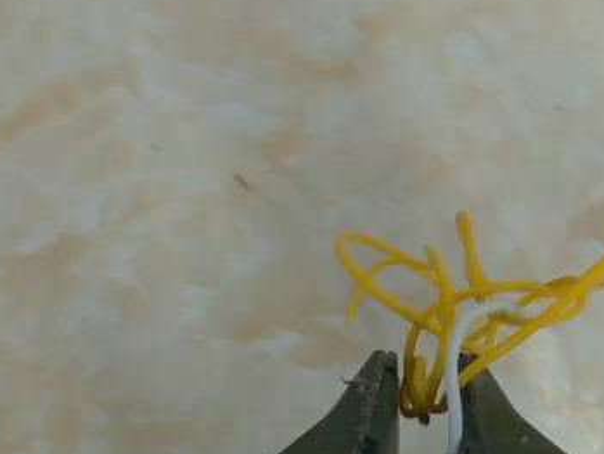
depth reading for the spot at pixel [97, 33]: 29.3 cm
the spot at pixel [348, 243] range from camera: 26.2 cm
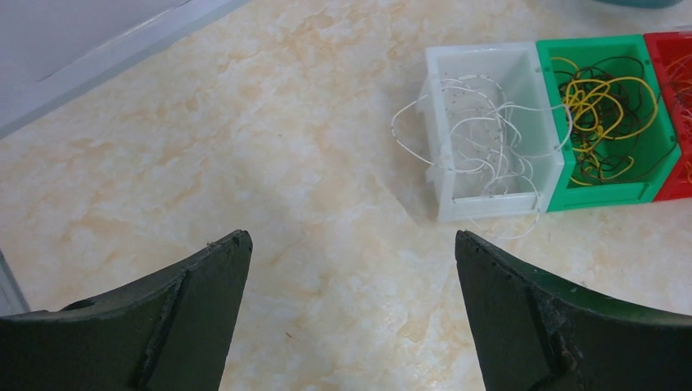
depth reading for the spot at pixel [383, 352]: 37.2 cm
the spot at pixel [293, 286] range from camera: 38.6 cm
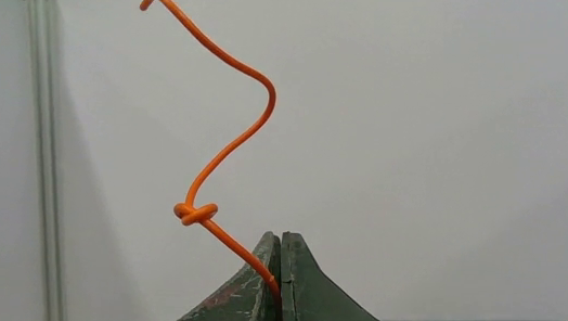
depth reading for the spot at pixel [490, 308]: 61.2 cm
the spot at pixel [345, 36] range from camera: 69.3 cm
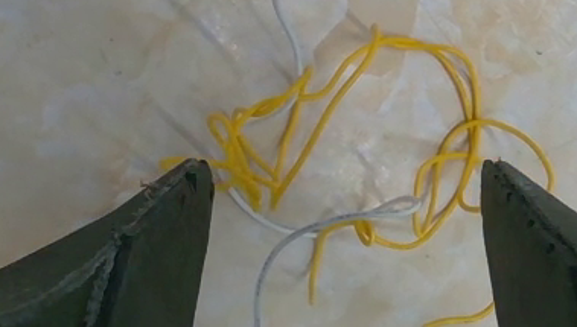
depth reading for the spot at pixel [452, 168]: 22.9 cm
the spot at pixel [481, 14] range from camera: 21.7 cm
